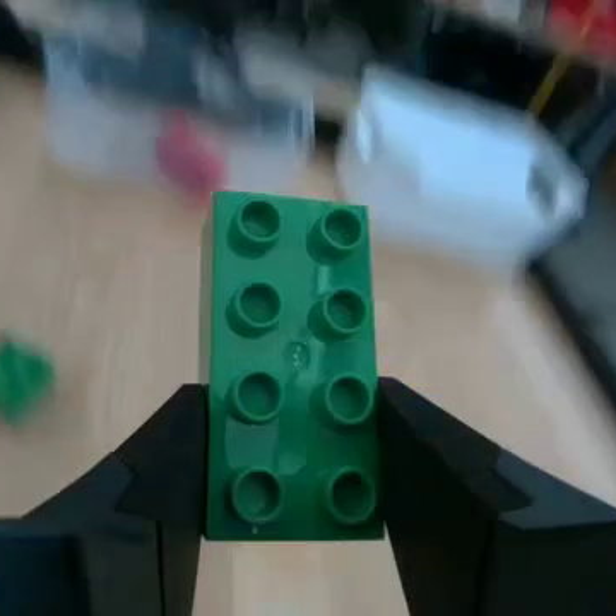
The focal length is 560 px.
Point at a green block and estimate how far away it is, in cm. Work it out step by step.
Position in the image: (286, 274)
Edges: (285, 197), (294, 537)
Size in pixels = sqrt((294 - 285)^2 + (537 - 197)^2) = 340 px
True size ≈ 6.1 cm
Depth = focal length * true size / size in pixels = 560 * 6.1 / 340 = 10.0 cm
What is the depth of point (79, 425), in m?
0.258
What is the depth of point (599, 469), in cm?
34.9
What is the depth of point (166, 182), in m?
0.388
